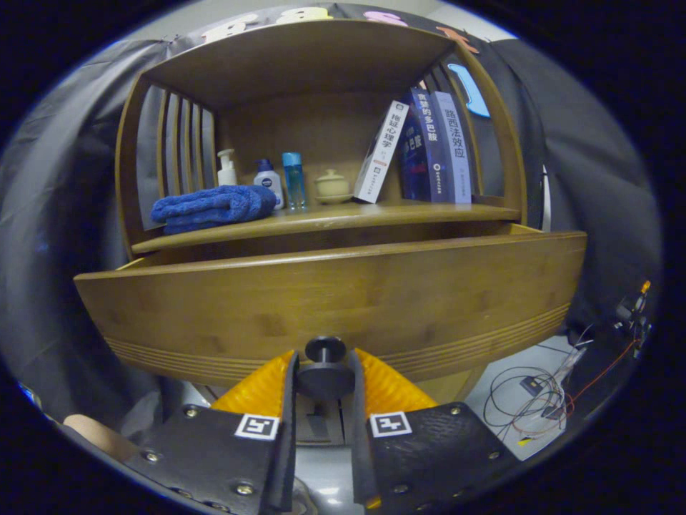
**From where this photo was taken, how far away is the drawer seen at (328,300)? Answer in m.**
roughly 0.147 meters

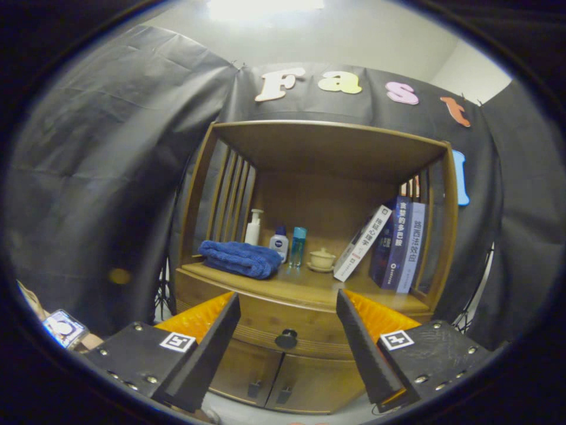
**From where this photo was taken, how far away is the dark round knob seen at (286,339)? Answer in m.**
roughly 0.268 meters

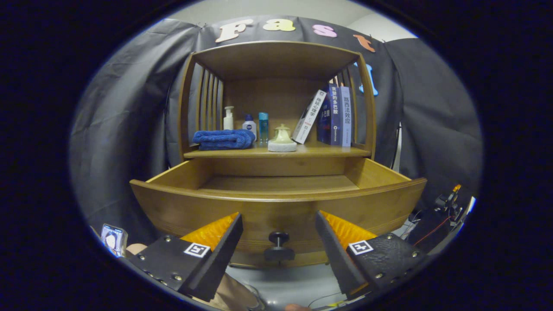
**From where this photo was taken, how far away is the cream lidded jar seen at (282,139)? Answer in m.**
roughly 0.345 meters

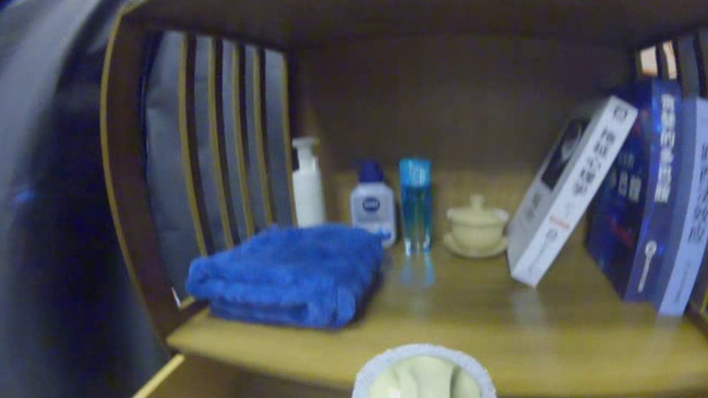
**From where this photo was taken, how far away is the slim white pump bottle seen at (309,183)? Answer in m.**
roughly 0.511 meters

